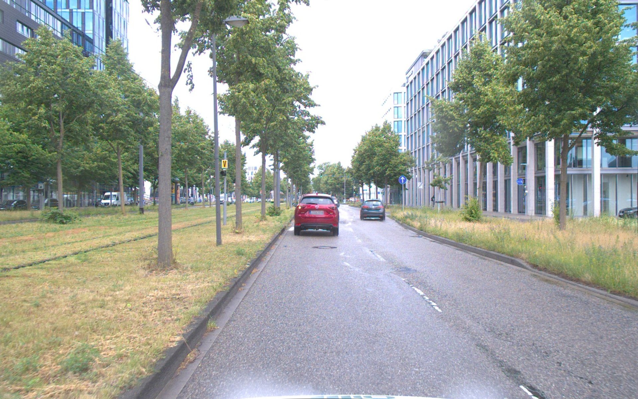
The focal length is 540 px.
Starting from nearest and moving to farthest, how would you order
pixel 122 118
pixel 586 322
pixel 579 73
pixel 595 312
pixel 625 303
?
pixel 586 322
pixel 595 312
pixel 625 303
pixel 579 73
pixel 122 118

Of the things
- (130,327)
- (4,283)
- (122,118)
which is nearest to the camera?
(130,327)

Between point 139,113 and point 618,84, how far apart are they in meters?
31.0

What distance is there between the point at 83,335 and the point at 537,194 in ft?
177

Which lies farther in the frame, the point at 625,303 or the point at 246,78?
the point at 246,78

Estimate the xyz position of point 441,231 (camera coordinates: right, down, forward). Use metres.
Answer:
(4.70, 1.35, 21.46)

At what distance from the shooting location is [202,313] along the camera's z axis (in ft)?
20.4

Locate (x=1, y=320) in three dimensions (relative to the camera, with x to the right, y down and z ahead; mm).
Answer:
(-3701, 1350, 6147)

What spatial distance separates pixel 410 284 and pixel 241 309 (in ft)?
11.8

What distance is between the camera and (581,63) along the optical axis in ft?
54.9

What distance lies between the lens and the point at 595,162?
46244 millimetres

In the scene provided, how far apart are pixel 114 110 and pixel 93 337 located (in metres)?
35.5

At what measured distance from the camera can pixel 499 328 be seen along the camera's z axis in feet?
21.0

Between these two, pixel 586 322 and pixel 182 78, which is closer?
pixel 586 322

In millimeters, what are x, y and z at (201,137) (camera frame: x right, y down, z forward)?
(-13442, -6163, 58721)

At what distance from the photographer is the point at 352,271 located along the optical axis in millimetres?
11258

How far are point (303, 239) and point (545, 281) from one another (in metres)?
9.93

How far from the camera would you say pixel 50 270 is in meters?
10.6

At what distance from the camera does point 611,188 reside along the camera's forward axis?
1912 inches

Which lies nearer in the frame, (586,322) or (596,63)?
(586,322)

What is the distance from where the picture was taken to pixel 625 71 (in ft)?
59.9

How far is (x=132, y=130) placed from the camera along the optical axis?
4049 centimetres

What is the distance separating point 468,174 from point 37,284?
6517 cm
